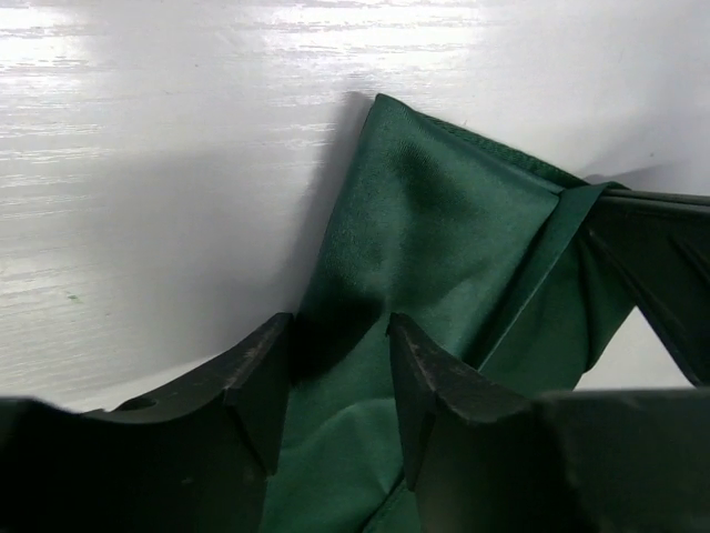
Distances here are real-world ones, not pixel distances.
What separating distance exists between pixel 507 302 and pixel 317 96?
0.380ft

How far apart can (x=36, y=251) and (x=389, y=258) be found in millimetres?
103

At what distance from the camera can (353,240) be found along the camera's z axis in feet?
0.461

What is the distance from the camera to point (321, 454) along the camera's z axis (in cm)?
18.1

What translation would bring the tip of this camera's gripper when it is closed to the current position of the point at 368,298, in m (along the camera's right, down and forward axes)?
(0.010, -0.007, 0.004)

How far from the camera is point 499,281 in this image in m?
0.176

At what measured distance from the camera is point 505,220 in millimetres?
160

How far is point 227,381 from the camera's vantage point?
86mm

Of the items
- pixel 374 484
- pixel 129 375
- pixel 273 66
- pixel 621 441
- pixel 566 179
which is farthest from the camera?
pixel 374 484

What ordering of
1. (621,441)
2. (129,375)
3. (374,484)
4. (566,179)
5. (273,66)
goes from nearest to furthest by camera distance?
1. (621,441)
2. (273,66)
3. (129,375)
4. (566,179)
5. (374,484)

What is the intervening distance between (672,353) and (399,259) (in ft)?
0.351

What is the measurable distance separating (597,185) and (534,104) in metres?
0.043

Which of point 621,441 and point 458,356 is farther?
point 458,356

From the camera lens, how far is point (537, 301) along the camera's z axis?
0.619ft

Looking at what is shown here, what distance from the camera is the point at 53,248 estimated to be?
11.3 centimetres

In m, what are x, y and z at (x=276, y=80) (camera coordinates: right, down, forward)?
(-0.022, -0.052, 0.116)

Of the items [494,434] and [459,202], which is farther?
[459,202]

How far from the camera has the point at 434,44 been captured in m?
0.128

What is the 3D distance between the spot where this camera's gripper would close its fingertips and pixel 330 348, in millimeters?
14

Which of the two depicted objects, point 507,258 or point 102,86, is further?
point 507,258

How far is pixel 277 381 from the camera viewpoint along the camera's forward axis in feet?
0.375

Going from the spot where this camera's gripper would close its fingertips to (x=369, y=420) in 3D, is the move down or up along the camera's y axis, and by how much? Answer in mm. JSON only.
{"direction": "down", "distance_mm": 46}

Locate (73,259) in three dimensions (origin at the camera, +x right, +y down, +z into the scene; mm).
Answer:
(-77, -4, 116)

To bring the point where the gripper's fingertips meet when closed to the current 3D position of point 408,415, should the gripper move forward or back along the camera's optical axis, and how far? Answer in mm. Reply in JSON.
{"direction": "back", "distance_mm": 54}

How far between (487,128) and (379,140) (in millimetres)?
44

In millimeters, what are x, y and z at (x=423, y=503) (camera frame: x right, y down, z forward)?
(11, 40, 74)
